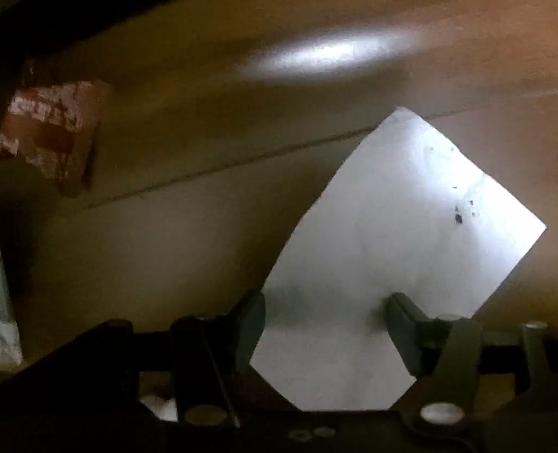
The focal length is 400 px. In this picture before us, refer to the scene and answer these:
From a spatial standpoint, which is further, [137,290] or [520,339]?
[137,290]

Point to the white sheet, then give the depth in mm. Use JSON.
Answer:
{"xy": [399, 238], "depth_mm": 159}

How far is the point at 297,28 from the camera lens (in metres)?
0.155

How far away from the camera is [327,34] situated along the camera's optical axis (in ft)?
0.504

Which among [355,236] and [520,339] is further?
[355,236]

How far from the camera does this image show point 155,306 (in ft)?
0.609

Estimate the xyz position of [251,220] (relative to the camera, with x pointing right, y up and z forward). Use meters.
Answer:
(-0.012, 0.002, 0.170)

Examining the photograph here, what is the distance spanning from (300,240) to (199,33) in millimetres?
103

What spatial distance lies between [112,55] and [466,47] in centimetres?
16.5

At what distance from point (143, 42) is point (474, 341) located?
0.181m

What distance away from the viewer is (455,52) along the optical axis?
14.4cm

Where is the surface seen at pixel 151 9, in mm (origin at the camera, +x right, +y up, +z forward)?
(-64, 102, 166)

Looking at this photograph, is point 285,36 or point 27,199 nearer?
point 285,36

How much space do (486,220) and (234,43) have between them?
131 mm

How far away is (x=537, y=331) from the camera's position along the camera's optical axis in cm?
8.0

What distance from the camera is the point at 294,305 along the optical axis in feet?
0.564

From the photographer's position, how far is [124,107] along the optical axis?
176 mm

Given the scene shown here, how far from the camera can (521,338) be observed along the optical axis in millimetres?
79
